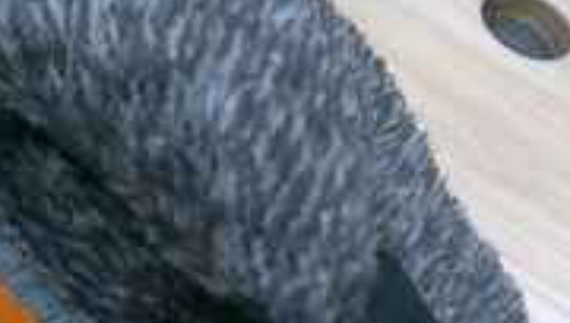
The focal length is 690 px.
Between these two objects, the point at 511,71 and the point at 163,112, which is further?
the point at 511,71

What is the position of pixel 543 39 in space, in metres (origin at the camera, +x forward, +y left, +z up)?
(0.376, -0.132, 0.062)

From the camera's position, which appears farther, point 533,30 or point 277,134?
point 533,30

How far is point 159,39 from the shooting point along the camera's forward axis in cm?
7.9

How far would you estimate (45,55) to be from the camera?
0.253ft

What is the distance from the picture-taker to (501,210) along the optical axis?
28.6 cm

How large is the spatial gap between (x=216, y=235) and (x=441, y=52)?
276 mm

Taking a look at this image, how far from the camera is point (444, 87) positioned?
32.1cm

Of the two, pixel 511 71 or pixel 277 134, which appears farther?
pixel 511 71

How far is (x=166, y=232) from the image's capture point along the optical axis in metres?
0.08

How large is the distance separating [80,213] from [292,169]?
0.088ft

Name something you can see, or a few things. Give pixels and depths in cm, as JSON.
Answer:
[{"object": "grey cloth", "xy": [201, 153], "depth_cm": 7.6}]

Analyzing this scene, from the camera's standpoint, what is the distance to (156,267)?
0.08m

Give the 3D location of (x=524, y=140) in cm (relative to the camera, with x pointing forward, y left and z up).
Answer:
(31.3, -10.4, 0.8)

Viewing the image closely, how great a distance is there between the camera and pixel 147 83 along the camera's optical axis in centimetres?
7.7

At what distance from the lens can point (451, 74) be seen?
0.33m

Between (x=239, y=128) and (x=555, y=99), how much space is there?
28.9 centimetres

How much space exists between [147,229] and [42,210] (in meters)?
0.01
